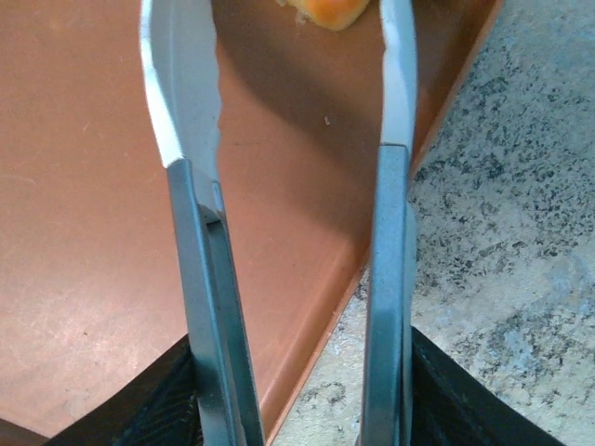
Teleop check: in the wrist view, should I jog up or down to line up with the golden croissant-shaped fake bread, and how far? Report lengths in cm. A correction of 7.8cm up.
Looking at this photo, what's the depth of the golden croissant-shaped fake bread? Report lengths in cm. I'd say 12.6cm.
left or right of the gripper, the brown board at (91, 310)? It's left for the brown board.
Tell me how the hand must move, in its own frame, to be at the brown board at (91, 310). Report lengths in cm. Go 8.9cm to the left, 3.1cm down and 4.6cm forward.
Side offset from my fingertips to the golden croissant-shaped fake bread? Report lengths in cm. About 0.9cm to the right, I think.
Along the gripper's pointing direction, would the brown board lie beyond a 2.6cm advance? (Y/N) Y
